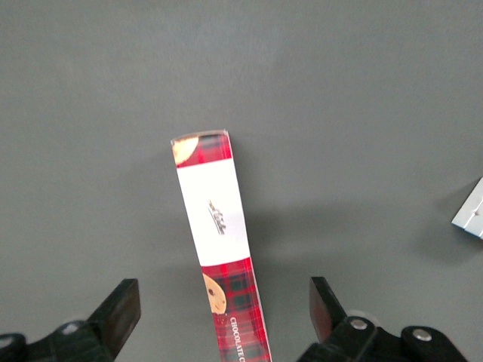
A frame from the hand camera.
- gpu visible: Nope.
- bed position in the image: Bed not found.
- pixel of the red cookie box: (x=222, y=250)
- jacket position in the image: No jacket in this image.
